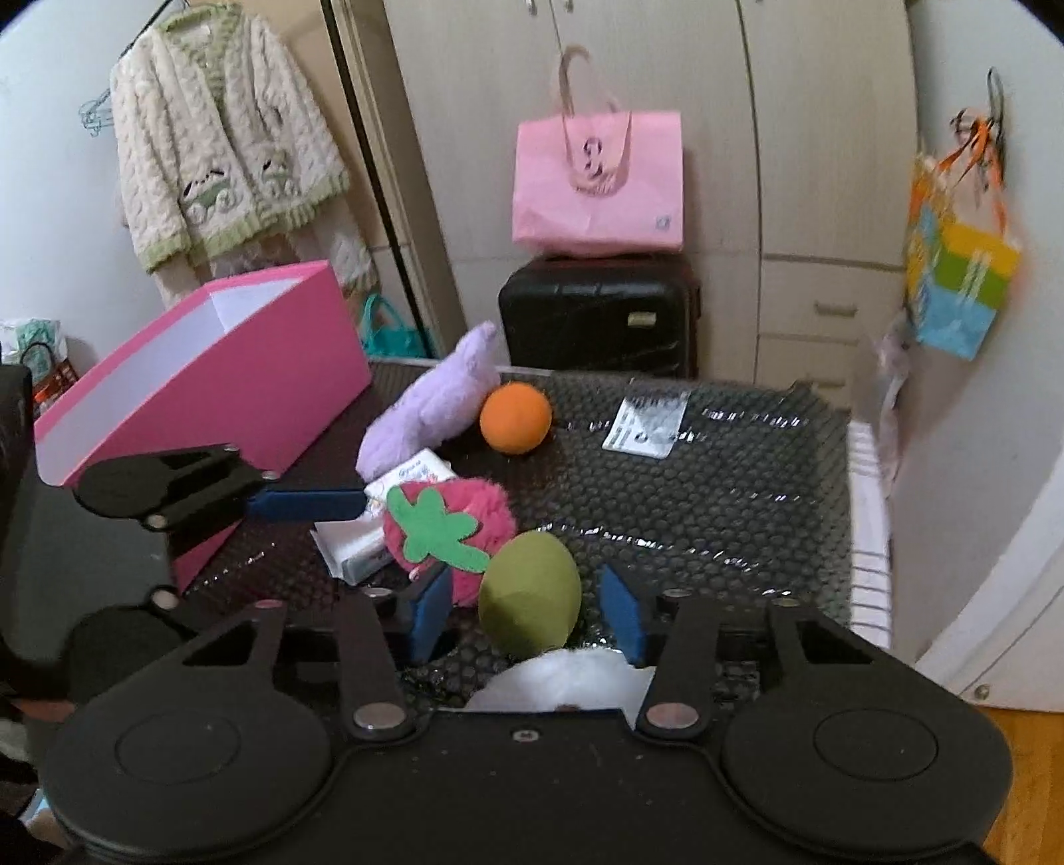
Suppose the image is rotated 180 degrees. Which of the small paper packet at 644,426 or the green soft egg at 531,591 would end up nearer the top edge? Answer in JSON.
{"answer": "the green soft egg"}
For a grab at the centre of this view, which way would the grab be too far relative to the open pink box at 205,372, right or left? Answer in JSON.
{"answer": "right"}
